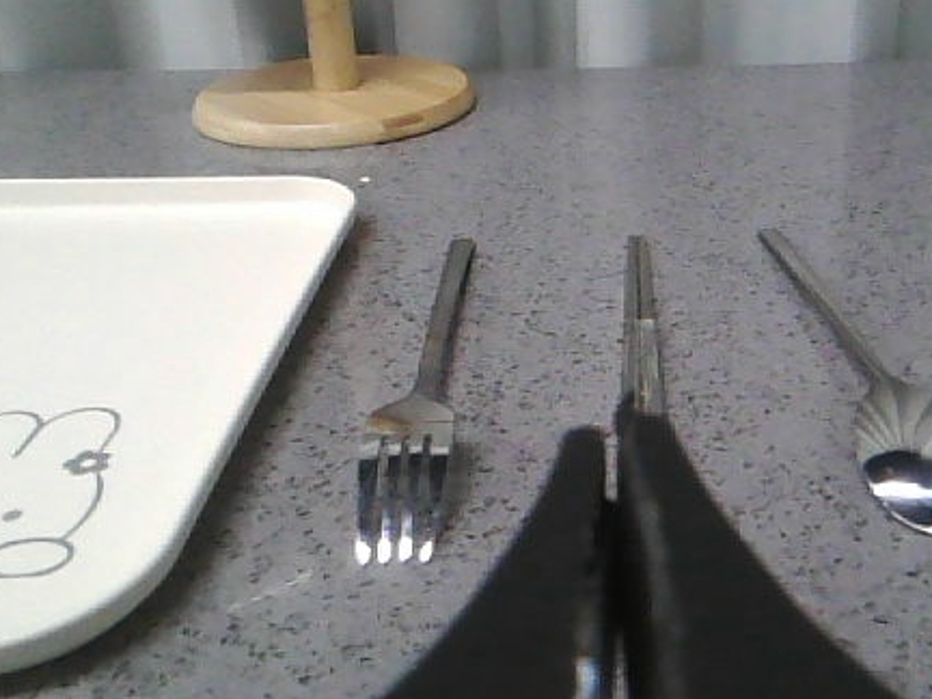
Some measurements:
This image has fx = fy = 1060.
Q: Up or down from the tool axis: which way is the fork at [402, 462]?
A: down
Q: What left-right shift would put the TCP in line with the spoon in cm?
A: right: 8.0 cm
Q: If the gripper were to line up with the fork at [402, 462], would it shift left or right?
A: left
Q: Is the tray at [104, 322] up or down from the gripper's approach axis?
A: down
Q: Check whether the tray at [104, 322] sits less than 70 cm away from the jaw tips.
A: yes
